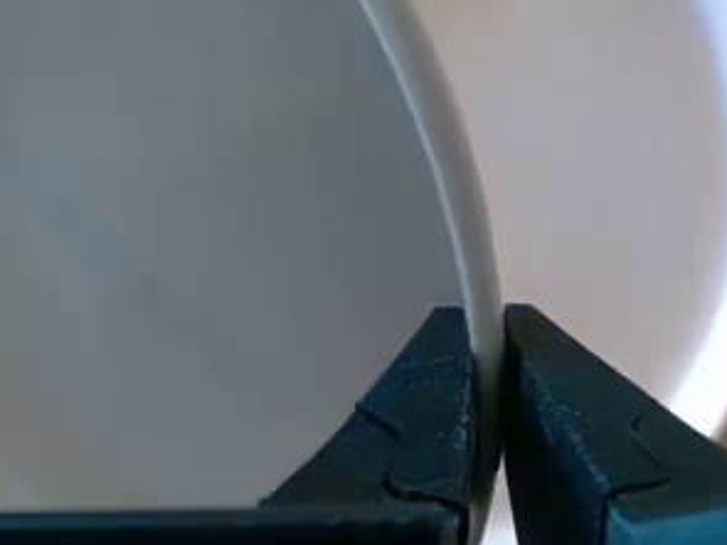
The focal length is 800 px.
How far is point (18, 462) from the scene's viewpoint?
0.178 metres

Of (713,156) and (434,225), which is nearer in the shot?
(434,225)

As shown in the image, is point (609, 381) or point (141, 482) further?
point (141, 482)

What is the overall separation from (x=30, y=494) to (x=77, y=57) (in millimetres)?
93

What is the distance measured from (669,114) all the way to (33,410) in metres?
0.148

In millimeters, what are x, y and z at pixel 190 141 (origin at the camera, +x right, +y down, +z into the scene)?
(-29, -23, 138)

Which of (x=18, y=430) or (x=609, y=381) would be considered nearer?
(x=609, y=381)

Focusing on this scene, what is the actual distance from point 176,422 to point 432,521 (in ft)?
0.421

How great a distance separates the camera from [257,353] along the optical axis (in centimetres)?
14.2

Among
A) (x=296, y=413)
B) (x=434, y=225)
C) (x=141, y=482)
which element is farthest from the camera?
(x=141, y=482)

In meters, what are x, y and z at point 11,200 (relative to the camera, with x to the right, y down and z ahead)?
(-0.072, -0.015, 0.166)

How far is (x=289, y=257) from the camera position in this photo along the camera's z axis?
0.133 m

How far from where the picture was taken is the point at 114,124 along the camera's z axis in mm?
146

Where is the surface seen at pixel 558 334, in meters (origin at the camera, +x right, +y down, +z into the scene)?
(0.023, 0.007, 0.093)

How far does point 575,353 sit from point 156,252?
8.9cm

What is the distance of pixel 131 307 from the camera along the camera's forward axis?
0.157m

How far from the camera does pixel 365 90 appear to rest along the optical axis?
0.116 metres

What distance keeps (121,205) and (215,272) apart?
0.079 ft

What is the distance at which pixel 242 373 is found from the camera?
14.6 centimetres

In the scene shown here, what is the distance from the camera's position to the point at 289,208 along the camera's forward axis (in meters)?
0.130

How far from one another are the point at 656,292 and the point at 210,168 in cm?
9.3

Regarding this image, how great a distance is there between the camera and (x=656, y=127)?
16.3 centimetres

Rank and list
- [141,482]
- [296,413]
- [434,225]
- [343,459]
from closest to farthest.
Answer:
[343,459]
[434,225]
[296,413]
[141,482]
